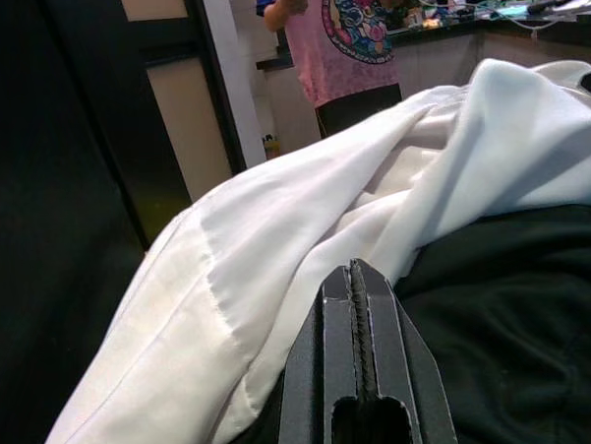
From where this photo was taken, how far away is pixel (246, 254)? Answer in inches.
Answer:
Close to 7.3 in.
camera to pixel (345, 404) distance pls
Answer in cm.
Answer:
It's about 6.5 cm away.
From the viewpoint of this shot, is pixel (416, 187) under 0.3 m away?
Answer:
Yes.
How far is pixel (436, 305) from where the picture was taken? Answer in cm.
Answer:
15.2 cm from the camera.
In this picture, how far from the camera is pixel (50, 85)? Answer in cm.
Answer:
25.9 cm or so.
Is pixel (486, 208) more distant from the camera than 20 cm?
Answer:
No.
